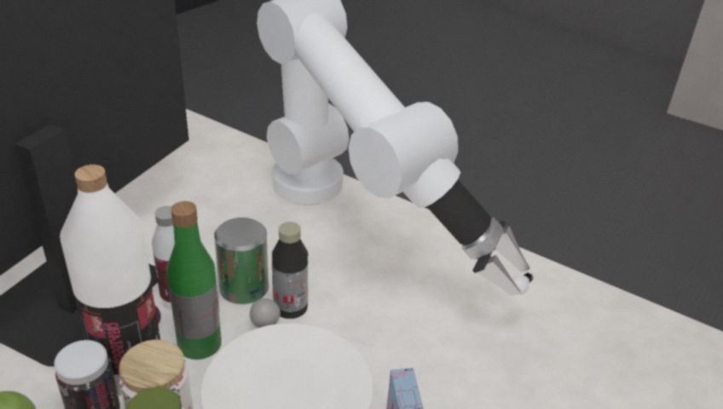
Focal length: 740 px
the bottle at column 290, row 272 depth (from camera): 100.0 centimetres.
lens-to-can at column 241, row 260 distance: 101.7 centimetres.
distance between the ball at column 264, row 313 and the can at column 241, row 260: 7.9 centimetres.
sensor-to-point column 432, row 190 distance: 92.6 centimetres.
the jar at column 154, row 371 z-depth: 83.4 centimetres.
Distance (the jar at column 154, row 371, the bottle at column 290, row 272): 23.6 centimetres.
farthest of point column 118, row 401 and point column 292, row 37: Point column 292, row 37.
